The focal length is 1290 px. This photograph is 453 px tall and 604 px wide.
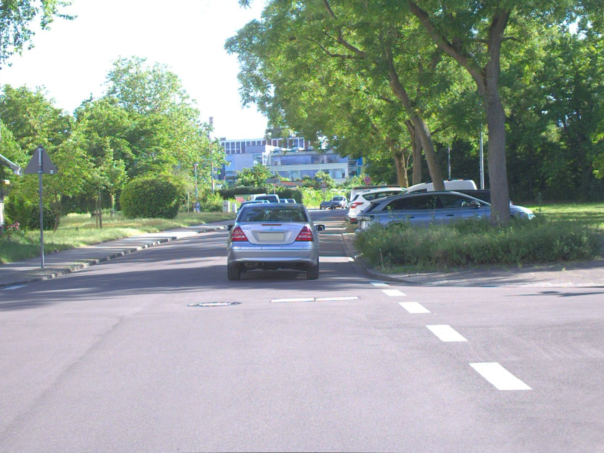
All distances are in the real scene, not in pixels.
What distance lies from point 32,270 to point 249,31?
58.2 feet

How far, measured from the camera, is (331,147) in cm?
7106

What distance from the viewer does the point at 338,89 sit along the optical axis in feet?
175

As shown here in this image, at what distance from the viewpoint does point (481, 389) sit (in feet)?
33.4

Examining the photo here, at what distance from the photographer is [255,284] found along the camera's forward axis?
23.0 metres

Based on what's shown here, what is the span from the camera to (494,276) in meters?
23.4

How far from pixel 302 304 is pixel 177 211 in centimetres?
6226

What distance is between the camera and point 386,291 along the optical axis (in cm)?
2052

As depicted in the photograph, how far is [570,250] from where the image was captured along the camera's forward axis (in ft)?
80.8

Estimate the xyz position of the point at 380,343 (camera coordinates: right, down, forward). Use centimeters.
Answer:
(80, 118, 1314)

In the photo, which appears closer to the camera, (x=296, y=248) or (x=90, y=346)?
(x=90, y=346)

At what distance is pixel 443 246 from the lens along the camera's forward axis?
25587 mm

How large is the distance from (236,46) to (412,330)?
3277cm

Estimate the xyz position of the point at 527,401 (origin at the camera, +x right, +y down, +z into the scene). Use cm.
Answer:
(166, 128, 953)

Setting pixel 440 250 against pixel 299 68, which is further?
pixel 299 68

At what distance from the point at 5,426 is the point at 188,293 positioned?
1229cm

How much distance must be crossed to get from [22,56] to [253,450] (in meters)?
30.2

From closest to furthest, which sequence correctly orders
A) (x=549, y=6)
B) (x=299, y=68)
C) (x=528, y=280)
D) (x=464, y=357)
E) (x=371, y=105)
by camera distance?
(x=464, y=357), (x=528, y=280), (x=549, y=6), (x=299, y=68), (x=371, y=105)

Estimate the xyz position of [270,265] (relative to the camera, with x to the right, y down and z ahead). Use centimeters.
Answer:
(-55, 68, 2266)

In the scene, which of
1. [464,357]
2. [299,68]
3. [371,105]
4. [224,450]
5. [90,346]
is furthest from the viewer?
[371,105]

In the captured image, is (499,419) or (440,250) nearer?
(499,419)

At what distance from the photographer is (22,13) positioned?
34.8m

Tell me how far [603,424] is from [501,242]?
16.4 meters
